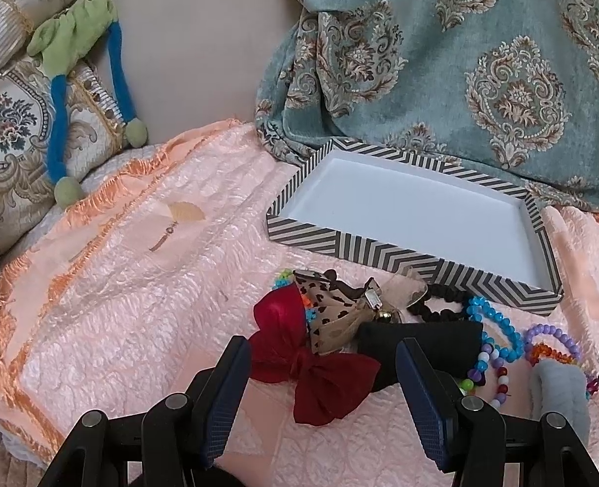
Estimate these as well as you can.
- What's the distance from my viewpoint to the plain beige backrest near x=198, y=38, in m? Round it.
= 0.53
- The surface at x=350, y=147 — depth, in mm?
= 456
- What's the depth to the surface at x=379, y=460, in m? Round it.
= 0.16
